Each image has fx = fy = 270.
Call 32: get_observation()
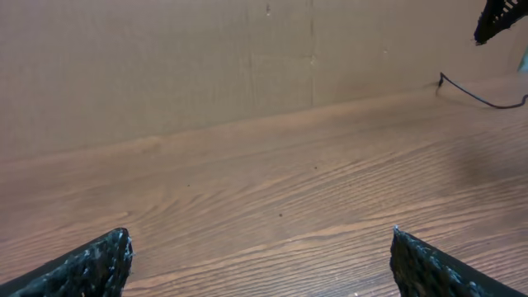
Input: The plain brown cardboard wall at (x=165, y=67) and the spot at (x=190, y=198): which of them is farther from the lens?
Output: The plain brown cardboard wall at (x=165, y=67)
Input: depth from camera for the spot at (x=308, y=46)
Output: 60.4 centimeters
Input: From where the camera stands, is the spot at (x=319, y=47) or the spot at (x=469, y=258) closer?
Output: The spot at (x=469, y=258)
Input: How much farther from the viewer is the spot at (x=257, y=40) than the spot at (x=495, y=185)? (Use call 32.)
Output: 20.2 centimeters
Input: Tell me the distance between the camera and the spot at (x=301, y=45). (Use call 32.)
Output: 60.1 centimeters
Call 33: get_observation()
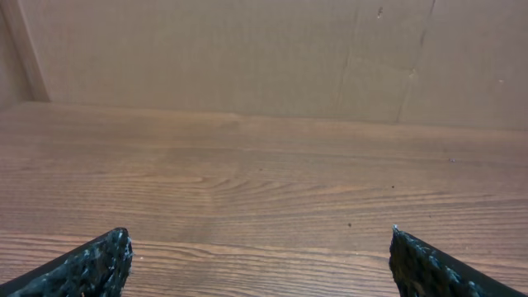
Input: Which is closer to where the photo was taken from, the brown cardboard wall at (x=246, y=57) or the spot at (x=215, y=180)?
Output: The spot at (x=215, y=180)
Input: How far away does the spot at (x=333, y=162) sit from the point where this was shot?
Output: 46.2 centimeters
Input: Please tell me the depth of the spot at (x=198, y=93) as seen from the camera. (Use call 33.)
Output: 60.8 centimeters
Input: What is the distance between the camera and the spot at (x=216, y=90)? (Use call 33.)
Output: 60.3 centimeters
